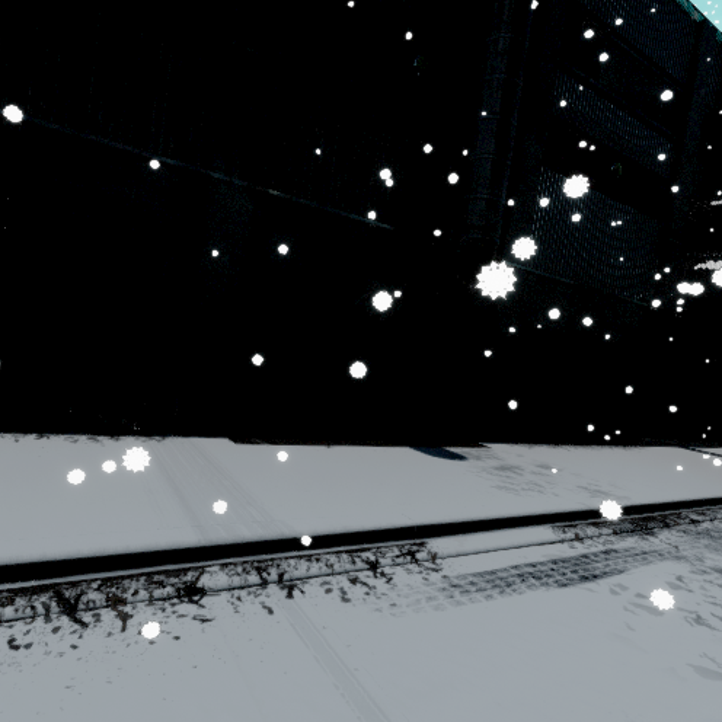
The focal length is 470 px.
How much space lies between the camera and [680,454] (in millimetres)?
16815

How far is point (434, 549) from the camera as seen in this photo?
5.65 m

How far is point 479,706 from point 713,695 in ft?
6.80

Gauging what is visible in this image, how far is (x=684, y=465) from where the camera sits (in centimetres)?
1455

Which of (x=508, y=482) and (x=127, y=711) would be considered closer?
(x=127, y=711)

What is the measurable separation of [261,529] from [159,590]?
4.03ft

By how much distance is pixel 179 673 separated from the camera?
3.03 meters

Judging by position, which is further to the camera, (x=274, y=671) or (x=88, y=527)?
(x=88, y=527)

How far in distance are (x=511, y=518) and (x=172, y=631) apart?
495cm

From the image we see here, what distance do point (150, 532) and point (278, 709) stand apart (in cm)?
215

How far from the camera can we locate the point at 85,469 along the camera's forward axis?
5855 mm

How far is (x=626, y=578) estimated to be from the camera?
235 inches

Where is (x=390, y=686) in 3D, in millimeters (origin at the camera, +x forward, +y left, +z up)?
(3293, -192, -2285)

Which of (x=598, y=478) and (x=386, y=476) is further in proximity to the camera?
(x=598, y=478)

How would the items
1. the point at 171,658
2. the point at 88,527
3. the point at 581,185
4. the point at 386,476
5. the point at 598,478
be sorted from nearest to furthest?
the point at 581,185 → the point at 171,658 → the point at 88,527 → the point at 386,476 → the point at 598,478

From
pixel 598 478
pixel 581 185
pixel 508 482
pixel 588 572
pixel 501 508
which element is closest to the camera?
pixel 581 185

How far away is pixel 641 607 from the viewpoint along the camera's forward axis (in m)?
5.24

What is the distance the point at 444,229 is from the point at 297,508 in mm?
8484

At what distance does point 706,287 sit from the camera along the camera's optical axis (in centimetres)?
1958

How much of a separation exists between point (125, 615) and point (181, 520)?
1315 millimetres

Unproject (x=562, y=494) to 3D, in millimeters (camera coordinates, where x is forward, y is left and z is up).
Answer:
(8651, -3537, -2387)

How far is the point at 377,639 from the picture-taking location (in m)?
3.81

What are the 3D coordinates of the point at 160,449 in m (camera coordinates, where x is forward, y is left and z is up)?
(7.41, 3.33, -1.46)
